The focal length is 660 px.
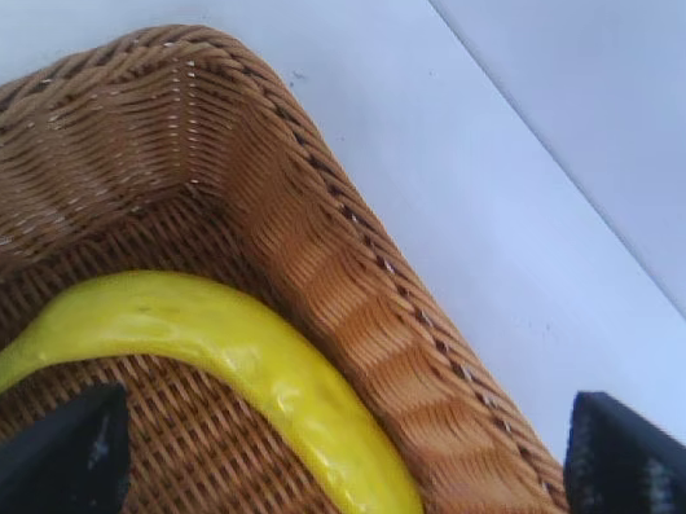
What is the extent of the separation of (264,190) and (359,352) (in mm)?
77

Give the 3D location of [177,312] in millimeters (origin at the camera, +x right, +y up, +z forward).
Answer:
(-63, -21, 254)

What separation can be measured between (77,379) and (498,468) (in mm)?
168

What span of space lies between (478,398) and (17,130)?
0.584ft

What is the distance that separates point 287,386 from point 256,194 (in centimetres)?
8.1

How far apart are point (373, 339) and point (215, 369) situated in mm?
62

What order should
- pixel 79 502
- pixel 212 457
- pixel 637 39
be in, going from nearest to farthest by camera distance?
pixel 79 502 → pixel 212 457 → pixel 637 39

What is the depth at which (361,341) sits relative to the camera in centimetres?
26.4

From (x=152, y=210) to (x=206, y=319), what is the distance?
0.07 m

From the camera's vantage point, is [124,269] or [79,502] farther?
[124,269]

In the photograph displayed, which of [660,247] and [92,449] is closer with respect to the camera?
[92,449]

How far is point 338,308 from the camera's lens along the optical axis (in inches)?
10.55

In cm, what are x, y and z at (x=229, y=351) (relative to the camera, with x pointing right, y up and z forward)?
(-4.3, -3.6, 25.4)

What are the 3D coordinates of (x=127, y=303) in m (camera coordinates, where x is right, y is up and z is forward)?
(-0.081, -0.018, 0.252)

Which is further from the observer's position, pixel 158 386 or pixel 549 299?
pixel 549 299

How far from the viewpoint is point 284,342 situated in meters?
0.26

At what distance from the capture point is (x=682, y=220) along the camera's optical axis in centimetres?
34.3

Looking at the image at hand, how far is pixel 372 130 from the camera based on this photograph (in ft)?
1.11

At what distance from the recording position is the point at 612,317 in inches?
13.50

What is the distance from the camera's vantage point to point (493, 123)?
0.36 metres

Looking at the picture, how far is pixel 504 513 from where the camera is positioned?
0.24m

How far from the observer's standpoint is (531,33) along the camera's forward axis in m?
0.36

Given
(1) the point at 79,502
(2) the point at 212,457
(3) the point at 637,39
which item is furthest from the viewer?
(3) the point at 637,39
